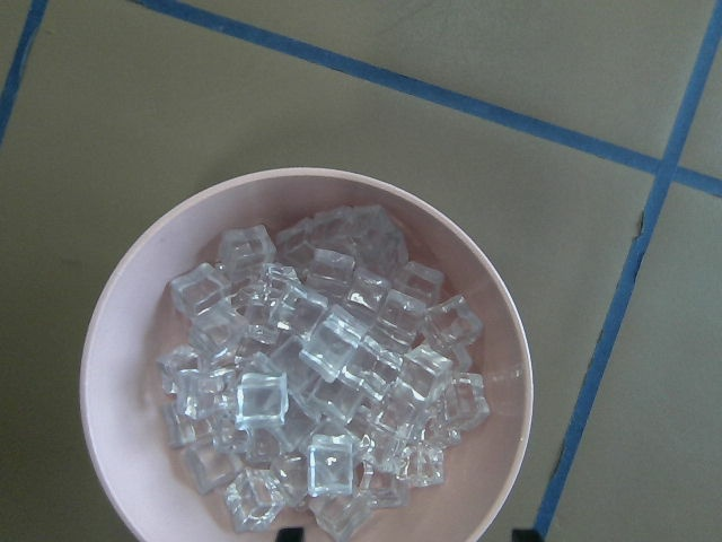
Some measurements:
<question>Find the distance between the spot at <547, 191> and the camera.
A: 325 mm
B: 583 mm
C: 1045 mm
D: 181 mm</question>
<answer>A</answer>
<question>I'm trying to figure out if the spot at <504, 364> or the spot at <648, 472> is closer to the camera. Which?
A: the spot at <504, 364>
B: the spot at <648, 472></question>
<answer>A</answer>
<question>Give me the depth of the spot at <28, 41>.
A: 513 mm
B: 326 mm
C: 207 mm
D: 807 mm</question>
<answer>B</answer>
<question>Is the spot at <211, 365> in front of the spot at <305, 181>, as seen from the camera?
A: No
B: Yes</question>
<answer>A</answer>
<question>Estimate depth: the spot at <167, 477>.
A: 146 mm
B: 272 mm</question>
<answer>B</answer>
